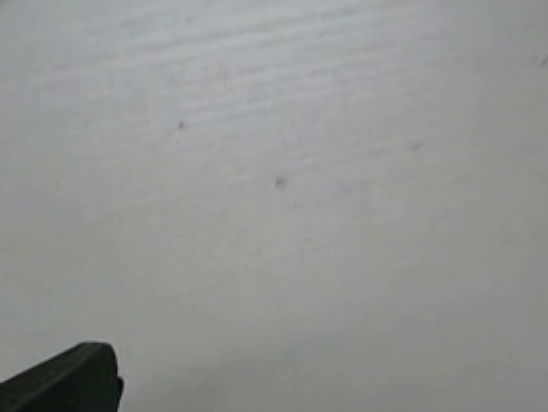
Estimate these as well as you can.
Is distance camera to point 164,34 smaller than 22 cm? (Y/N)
N.

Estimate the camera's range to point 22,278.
0.31 m.

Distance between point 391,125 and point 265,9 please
0.07 m.

